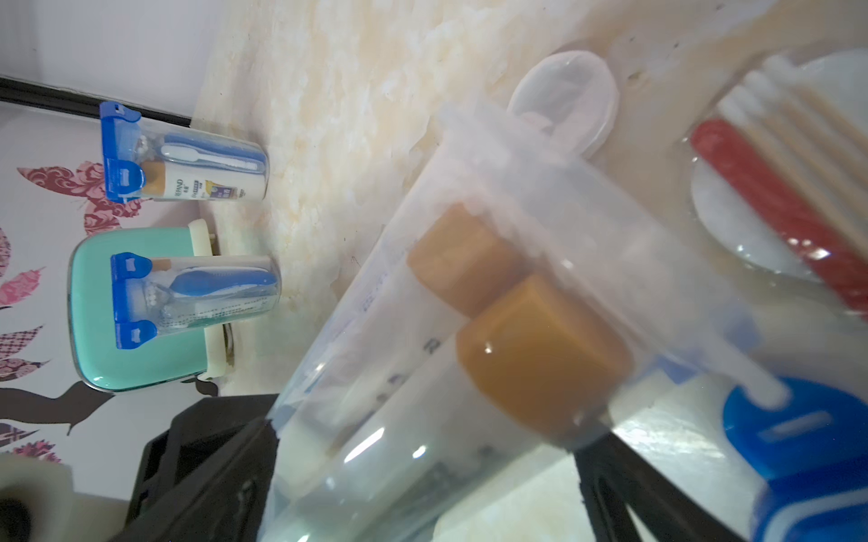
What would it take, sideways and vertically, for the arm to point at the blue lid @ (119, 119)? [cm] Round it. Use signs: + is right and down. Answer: -29, -7
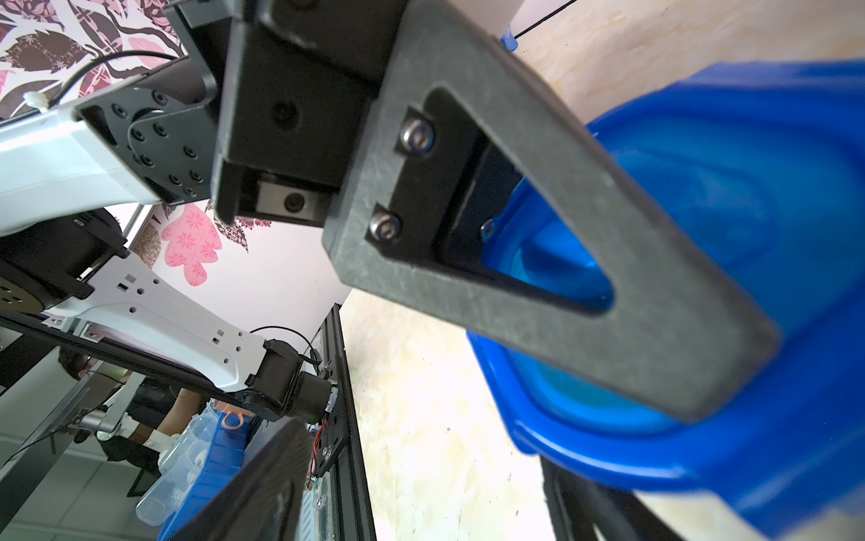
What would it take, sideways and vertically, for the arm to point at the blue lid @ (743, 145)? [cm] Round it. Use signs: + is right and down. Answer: 6, -8
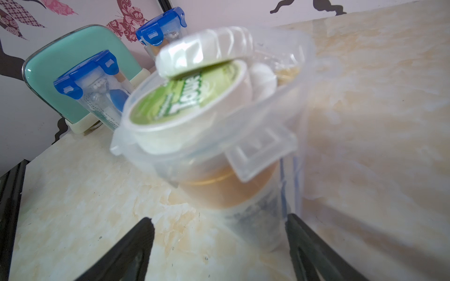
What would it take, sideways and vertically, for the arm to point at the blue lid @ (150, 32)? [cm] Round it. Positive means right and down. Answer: -11, -11
